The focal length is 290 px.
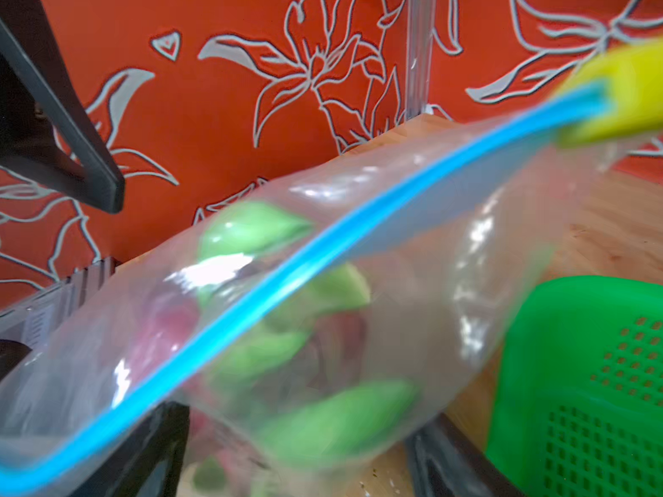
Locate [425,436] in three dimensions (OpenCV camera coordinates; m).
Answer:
(0.026, 0.050, 0.086)

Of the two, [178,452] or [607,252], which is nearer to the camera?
[178,452]

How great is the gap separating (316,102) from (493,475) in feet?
1.974

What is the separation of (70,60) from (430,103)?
26.54 inches

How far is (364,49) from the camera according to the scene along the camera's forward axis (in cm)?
57.2

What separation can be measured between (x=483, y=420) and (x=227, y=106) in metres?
0.528

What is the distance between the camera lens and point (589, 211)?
16.05 inches

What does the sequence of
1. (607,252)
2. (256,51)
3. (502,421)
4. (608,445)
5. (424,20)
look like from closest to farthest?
(502,421) < (608,445) < (607,252) < (256,51) < (424,20)

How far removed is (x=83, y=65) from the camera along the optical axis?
1.121 feet

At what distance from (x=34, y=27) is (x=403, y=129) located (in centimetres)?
62.8

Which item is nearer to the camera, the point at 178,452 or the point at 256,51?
the point at 178,452

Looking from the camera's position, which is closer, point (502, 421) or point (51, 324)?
point (502, 421)

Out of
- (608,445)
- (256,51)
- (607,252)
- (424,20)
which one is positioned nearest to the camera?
(608,445)

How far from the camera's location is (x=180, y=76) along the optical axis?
1.359ft

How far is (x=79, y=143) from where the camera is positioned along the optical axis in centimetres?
8.6

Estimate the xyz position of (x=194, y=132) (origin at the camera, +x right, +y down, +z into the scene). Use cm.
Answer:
(-24.0, -18.8, 46.5)

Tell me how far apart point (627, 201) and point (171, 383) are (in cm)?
54.3

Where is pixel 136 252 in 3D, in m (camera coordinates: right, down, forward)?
(-0.376, 0.007, 0.507)

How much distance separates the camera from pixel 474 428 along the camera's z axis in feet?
0.856

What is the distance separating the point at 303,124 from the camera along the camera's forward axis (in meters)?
0.579

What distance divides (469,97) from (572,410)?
535mm

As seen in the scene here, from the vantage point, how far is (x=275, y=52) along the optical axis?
48.0cm

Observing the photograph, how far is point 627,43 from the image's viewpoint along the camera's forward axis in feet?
1.339
